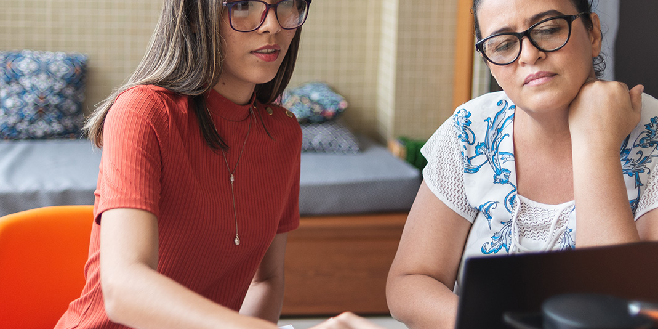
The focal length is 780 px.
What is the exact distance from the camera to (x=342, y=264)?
10.9ft

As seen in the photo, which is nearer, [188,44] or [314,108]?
[188,44]

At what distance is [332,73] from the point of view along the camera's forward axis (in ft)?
14.6

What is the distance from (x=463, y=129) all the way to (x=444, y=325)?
0.44m

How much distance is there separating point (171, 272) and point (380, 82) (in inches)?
124

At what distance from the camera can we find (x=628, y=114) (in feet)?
4.31

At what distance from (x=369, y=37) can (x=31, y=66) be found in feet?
5.87

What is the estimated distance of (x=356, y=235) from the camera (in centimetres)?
330

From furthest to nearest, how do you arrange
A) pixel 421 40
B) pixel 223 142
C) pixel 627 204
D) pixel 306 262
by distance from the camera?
1. pixel 421 40
2. pixel 306 262
3. pixel 223 142
4. pixel 627 204

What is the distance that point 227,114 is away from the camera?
1482 millimetres

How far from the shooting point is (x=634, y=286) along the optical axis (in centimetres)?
69

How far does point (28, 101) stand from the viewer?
12.8 feet

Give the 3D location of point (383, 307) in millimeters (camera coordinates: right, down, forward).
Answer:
(233, 615, 3367)

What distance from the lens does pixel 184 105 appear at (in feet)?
4.56

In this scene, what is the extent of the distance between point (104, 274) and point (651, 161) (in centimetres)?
94

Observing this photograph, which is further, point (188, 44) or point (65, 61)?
point (65, 61)

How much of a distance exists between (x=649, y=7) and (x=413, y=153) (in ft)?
3.97

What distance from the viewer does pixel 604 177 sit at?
1.23 metres

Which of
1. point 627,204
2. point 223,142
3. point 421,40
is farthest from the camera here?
point 421,40

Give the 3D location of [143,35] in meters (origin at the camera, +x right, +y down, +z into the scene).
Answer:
(-1.01, -0.70, 4.32)

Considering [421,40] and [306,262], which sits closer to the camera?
[306,262]

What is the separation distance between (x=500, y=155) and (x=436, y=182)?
13 cm

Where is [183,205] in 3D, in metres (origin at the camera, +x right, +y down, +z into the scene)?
(-0.25, 0.07, 1.37)
